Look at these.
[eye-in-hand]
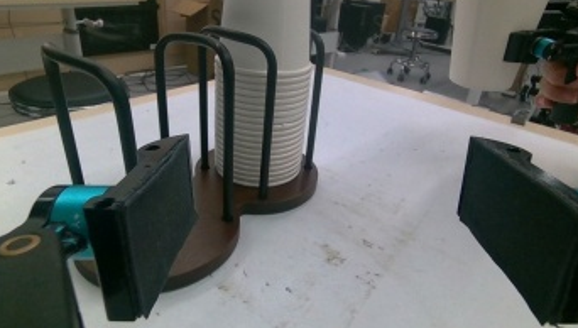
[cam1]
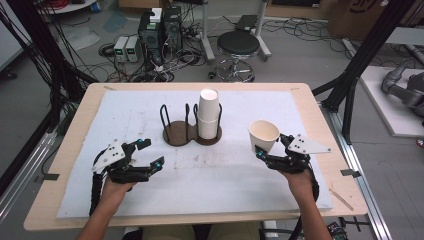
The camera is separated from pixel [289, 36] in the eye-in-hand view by 254 millimetres.
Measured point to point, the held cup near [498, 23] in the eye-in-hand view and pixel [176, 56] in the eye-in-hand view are 2860 millimetres apart.
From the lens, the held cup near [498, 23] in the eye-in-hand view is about 281 millimetres away.
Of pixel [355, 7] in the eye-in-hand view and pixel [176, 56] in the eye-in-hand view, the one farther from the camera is pixel [355, 7] in the eye-in-hand view.
